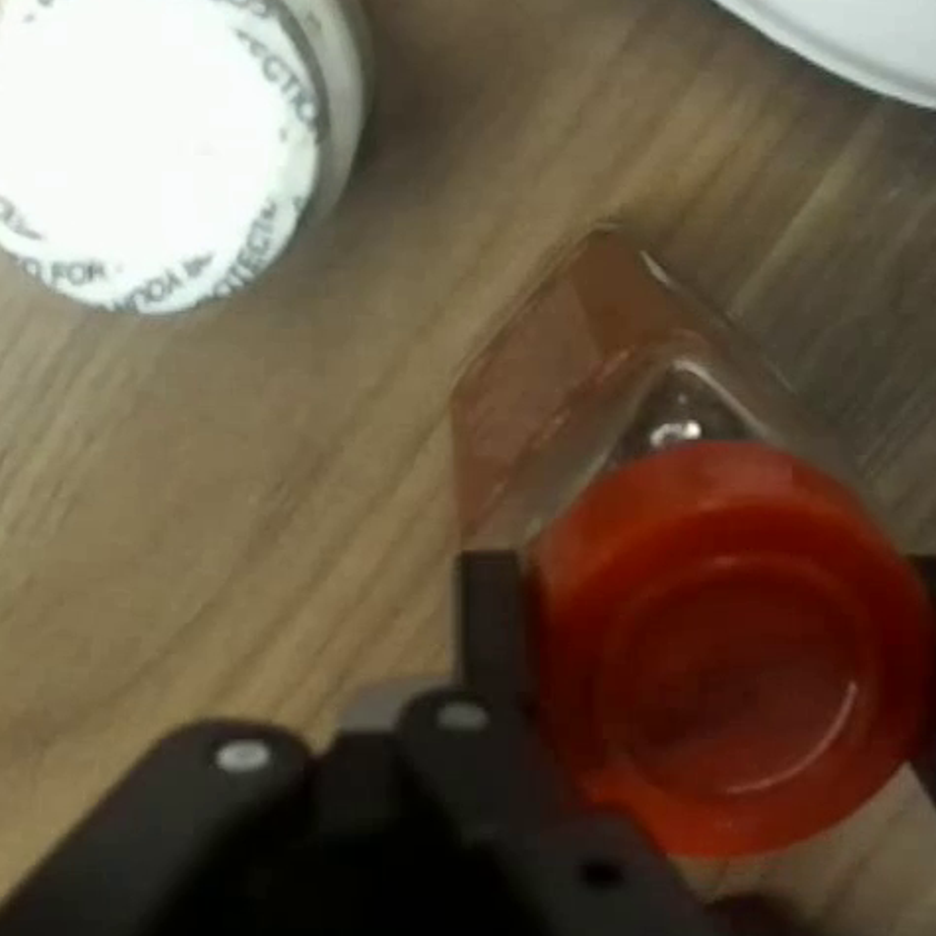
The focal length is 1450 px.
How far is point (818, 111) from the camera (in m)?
0.236
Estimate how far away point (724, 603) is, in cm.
14.5
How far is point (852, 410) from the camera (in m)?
0.254
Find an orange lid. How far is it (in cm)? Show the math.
Location: (737, 619)
Opposite edges: (589, 486), (851, 808)
Apparent size = sqrt((851 - 589)^2 + (808 - 486)^2) = 415 px
Real size: about 4.4 cm
Distance = focal length * real size / apparent size = 1450 * 4.4 / 415 = 15.4 cm
